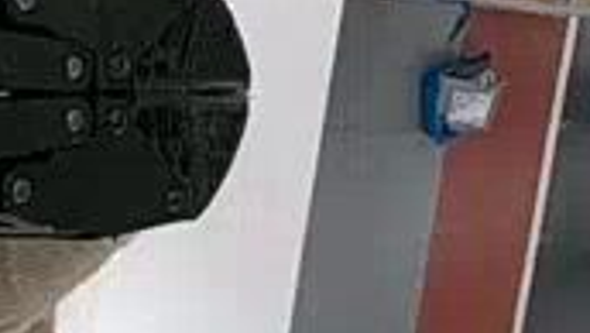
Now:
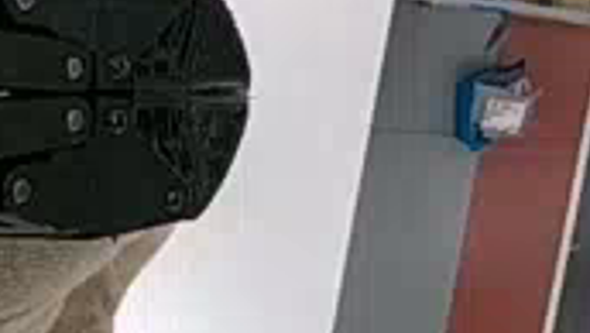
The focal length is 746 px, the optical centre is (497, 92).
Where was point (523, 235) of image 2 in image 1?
[491, 229]
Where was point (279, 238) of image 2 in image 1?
[231, 231]
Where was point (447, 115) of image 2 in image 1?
[413, 108]
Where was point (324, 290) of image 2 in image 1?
[279, 283]
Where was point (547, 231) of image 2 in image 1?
[515, 225]
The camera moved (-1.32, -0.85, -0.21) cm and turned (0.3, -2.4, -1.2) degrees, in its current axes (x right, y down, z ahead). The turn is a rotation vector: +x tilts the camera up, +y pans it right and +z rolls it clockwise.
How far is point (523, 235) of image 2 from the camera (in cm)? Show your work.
Same point in image 1: (491, 229)
Lens distortion: small
Without the rotation = (491, 229) rotated by (-0.3, 2.4, 1.2) degrees = (519, 233)
Disparity in x = 519 - 523 = -4 px, too small to triangulate
Depth by eye ≈ 291.4 cm
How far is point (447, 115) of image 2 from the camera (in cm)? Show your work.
Same point in image 1: (413, 108)
Lens distortion: small
Without the rotation = (413, 108) rotated by (-0.3, 2.4, 1.2) degrees = (444, 110)
Disparity in y = 110 - 115 = -5 px, too small to triangulate
Depth by eye ≈ 226.7 cm
